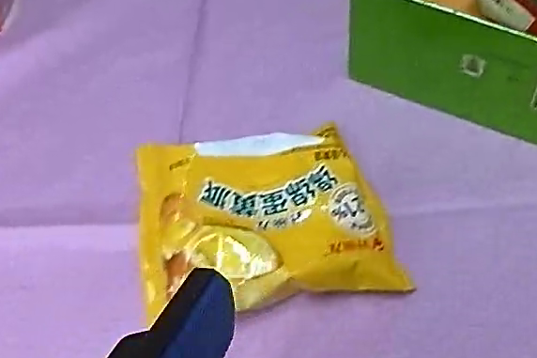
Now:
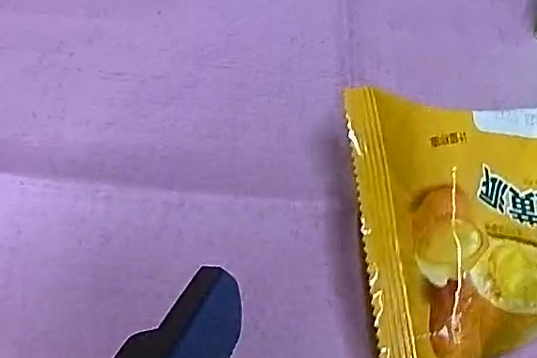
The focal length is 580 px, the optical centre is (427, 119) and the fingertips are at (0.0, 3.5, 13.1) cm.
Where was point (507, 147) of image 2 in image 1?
[232, 164]
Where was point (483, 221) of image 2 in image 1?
[202, 215]
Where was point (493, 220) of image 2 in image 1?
[210, 214]
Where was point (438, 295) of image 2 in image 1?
[169, 266]
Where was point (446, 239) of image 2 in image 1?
[171, 229]
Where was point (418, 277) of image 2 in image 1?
[162, 257]
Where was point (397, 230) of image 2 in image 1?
[159, 231]
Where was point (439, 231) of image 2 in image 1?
[168, 225]
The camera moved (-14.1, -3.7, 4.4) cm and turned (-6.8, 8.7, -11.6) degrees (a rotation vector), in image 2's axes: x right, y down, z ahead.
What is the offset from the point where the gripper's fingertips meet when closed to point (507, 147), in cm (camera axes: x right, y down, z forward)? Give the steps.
Match in image 1: (232, 164)
Lens distortion: small
Corrected for the turn = (232, 164) rotated by (6.8, -8.7, 11.6) degrees = (129, 44)
Parallax in x = 129 - 507 = -378 px
Pixels from centre = 129 - 427 = -298 px
Depth = (focal length × move right - pixels from centre × move ahead) / parallax = (580 × (-14.1) - (-298) × 4.4) / (-378) = (-8178 - (-1311.2)) / (-378) = -6866.8 / (-378) = 18.2 cm
Right of the camera = (x - centre x) × depth / focal length = (507 - 427) × 18.2 / 580 = 2.5 cm
Down from the camera = (y - centre y) × depth / focal length = (147 - 119) × 18.2 / 580 = 0.9 cm
Offset = (right, down, depth) - fingertips = (2.5, 0.9, 18.2) - (0.0, 3.5, 13.1) = (2.5, -2.6, 5.1) cm
Between the fingers? no
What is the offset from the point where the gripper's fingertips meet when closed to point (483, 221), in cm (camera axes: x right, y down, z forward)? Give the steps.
Match in image 1: (202, 215)
Lens distortion: large, but it mostly cancels out here
Corrected for the turn = (202, 215) rotated by (6.8, -8.7, 11.6) degrees = (87, 91)
Parallax in x = 87 - 483 = -396 px
Pixels from centre = 87 - 427 = -340 px
Depth = (focal length × move right - pixels from centre × move ahead) / parallax = (580 × (-14.1) - (-340) × 4.4) / (-396) = (-8178 - (-1496)) / (-396) = -6682 / (-396) = 16.9 cm
Right of the camera = (x - centre x) × depth / focal length = (483 - 427) × 16.9 / 580 = 1.6 cm
Down from the camera = (y - centre y) × depth / focal length = (221 - 119) × 16.9 / 580 = 3.0 cm
Offset = (right, down, depth) - fingertips = (1.6, 3.0, 16.9) - (0.0, 3.5, 13.1) = (1.6, -0.5, 3.8) cm
Between the fingers? no
